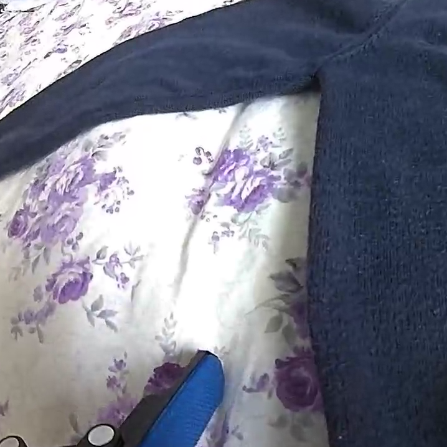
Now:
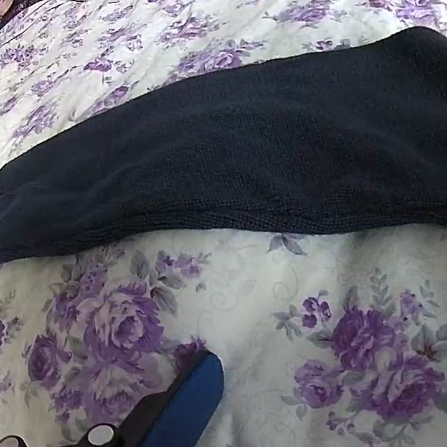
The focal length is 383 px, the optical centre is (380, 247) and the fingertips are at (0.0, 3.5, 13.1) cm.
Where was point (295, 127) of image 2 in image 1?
[197, 50]
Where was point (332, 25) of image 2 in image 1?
out of view
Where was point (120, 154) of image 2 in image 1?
[76, 93]
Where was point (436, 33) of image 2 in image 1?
out of view
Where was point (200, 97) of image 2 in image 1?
[133, 48]
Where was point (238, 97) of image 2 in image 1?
[159, 42]
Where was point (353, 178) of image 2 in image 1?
[233, 70]
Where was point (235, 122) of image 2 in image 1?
[155, 55]
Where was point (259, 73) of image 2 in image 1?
[176, 27]
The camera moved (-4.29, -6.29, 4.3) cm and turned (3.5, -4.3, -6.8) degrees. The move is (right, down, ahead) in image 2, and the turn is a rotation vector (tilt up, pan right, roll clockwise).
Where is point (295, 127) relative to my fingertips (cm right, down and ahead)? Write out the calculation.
Same point in image 1: (197, 50)
Lens distortion: too large to triangulate
Depth by eye ≈ 15.0 cm
Right of the camera ≈ -3.5 cm
Down from the camera ≈ -5.0 cm
Offset = (right, down, depth) − fingertips = (-3.5, -5.0, 15.0) − (0.0, 3.5, 13.1) = (-3.5, -8.5, 1.9) cm
Between the fingers? no
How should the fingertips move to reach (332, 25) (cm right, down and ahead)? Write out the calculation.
Same point in image 1: out of view, so can't triangulate
Depth by eye ≈ 22.7 cm
Right of the camera ≈ -3.2 cm
Down from the camera ≈ -15.1 cm
Offset = (right, down, depth) − fingertips = (-3.2, -15.1, 22.7) − (0.0, 3.5, 13.1) = (-3.2, -18.6, 9.6) cm
Between the fingers? no
